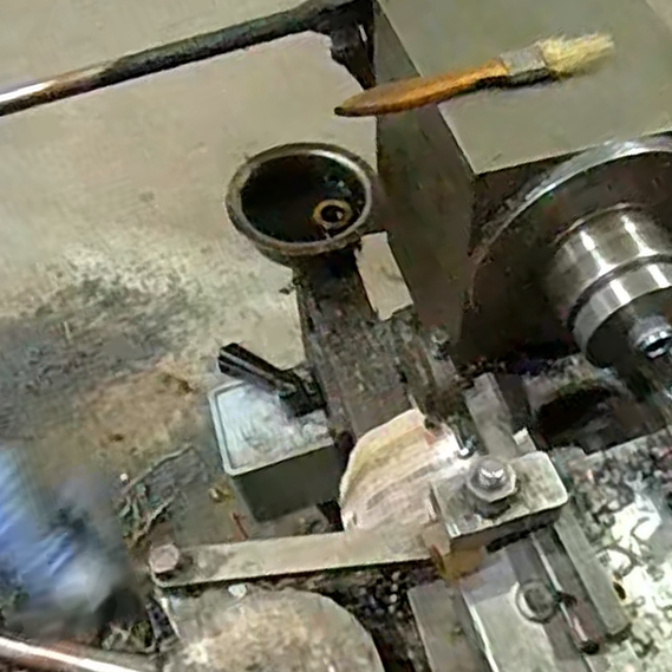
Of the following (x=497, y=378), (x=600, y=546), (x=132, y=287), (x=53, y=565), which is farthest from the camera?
(x=132, y=287)

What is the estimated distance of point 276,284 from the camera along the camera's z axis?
1.67 m

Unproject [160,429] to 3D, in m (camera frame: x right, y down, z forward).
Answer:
(-0.307, 0.160, 1.506)

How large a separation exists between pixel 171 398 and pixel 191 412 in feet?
0.17

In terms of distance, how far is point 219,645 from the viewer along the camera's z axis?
0.40 meters

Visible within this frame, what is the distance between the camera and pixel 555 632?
1.193 ft

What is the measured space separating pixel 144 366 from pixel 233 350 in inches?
35.82

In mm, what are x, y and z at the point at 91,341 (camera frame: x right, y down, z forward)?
(-476, 7, 1665)

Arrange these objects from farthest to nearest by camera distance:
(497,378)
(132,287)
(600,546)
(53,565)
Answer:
(132,287) > (497,378) > (53,565) > (600,546)

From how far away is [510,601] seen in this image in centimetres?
37.4

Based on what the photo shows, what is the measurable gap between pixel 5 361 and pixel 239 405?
1.09 metres

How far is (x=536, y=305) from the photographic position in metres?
0.53

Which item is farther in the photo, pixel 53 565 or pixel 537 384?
pixel 537 384

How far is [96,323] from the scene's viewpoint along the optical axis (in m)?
1.69

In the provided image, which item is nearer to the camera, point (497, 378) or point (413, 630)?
point (413, 630)

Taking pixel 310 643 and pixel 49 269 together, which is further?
pixel 49 269

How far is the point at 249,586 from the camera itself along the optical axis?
41.5cm

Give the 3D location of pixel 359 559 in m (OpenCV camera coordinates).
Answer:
(0.012, 0.106, 0.409)

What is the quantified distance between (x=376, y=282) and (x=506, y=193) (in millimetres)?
347

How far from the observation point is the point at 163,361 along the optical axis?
159.7 centimetres

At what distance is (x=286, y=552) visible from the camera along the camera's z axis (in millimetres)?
413

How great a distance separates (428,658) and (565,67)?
306mm

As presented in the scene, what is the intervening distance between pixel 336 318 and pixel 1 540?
1.250 feet
